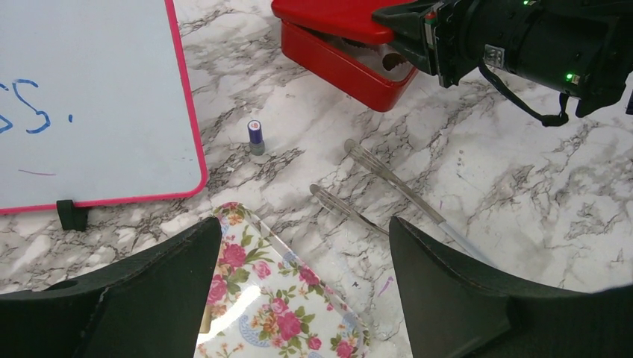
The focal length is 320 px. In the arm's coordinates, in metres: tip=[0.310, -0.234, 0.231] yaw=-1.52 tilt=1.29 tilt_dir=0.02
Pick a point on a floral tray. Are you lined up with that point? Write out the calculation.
Floral tray: at (275, 313)
Going straight down, the gripper lands at: (290, 282)
Offset right in the picture ≈ -0.015 m
Offset up in the picture ≈ -0.031 m
Picture right, in the arm's axes = (cos(yaw), sin(yaw)) = (cos(-1.52), sin(-1.52)) = (0.051, -0.999)
Picture up, in the arm's axes = (-sin(yaw), cos(yaw)) = (0.999, 0.051)
Move = offset right × picture right + offset up × picture up = -0.015 × (0.051, -0.999) + (-0.031) × (0.999, 0.051) = (-0.032, 0.013) m
New position = tip + move = (0.310, -0.234) + (-0.032, 0.013) = (0.278, -0.221) m
Length of the move = √((-0.032)² + 0.013²) = 0.035 m
Lined up (within 0.02 m)? 0.035 ≥ 0.02, so no
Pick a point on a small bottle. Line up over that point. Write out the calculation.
Small bottle: at (257, 147)
Going straight down, the gripper lands at: (290, 282)
Offset right in the picture ≈ -0.043 m
Offset up in the picture ≈ 0.149 m
Picture right, in the arm's axes = (cos(yaw), sin(yaw)) = (cos(-1.52), sin(-1.52)) = (0.051, -0.999)
Picture up, in the arm's axes = (-sin(yaw), cos(yaw)) = (0.999, 0.051)
Move = offset right × picture right + offset up × picture up = -0.043 × (0.051, -0.999) + 0.149 × (0.999, 0.051) = (0.147, 0.051) m
New position = tip + move = (0.310, -0.234) + (0.147, 0.051) = (0.457, -0.183) m
Length of the move = √(0.147² + 0.051²) = 0.156 m
Already lined up (within 0.02 m)? 0.156 ≥ 0.02, so no
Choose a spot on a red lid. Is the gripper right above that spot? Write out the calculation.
Red lid: at (339, 18)
Going straight down, the gripper lands at: (290, 282)
Offset right in the picture ≈ 0.043 m
Offset up in the picture ≈ 0.265 m
Picture right, in the arm's axes = (cos(yaw), sin(yaw)) = (cos(-1.52), sin(-1.52)) = (0.051, -0.999)
Picture up, in the arm's axes = (-sin(yaw), cos(yaw)) = (0.999, 0.051)
Move = offset right × picture right + offset up × picture up = 0.043 × (0.051, -0.999) + 0.265 × (0.999, 0.051) = (0.267, -0.029) m
New position = tip + move = (0.310, -0.234) + (0.267, -0.029) = (0.577, -0.263) m
Length of the move = √(0.267² + (-0.029)²) = 0.269 m
Lined up (within 0.02 m)? 0.269 ≥ 0.02, so no
